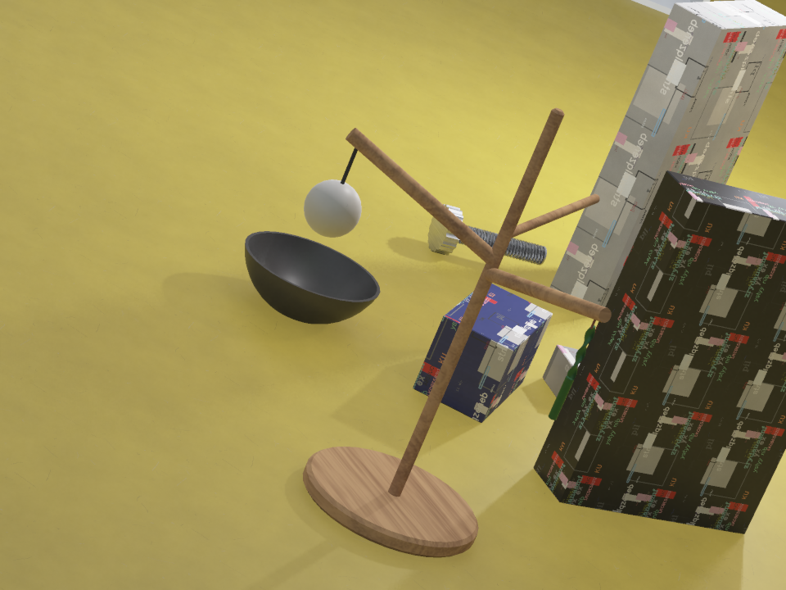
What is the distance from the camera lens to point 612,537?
2.272 meters

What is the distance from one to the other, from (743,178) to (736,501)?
1.108 metres

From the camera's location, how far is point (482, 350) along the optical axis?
237.1 centimetres

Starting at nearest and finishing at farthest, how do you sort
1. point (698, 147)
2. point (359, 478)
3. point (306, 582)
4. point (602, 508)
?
point (306, 582) < point (359, 478) < point (602, 508) < point (698, 147)

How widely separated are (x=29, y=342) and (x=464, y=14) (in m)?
1.537

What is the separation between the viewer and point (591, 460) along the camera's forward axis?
2.287m

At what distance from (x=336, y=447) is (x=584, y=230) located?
0.625 meters

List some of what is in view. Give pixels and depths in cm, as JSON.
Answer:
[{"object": "box", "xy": [675, 129], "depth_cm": 267.9}, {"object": "ball", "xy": [332, 208], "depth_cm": 205.6}]

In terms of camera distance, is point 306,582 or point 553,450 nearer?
point 306,582

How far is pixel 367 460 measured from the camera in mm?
2191

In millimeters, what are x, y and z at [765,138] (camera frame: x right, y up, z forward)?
(481, 201, 3630)

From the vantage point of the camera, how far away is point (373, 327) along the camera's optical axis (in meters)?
2.496

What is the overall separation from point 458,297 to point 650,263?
1.420 ft

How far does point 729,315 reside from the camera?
89.26 inches

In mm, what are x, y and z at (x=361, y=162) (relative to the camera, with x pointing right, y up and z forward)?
(-33, 137, 2907)

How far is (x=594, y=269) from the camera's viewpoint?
8.993 ft

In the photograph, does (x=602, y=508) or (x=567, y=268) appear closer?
(x=602, y=508)

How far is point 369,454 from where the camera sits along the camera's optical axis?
2.204m
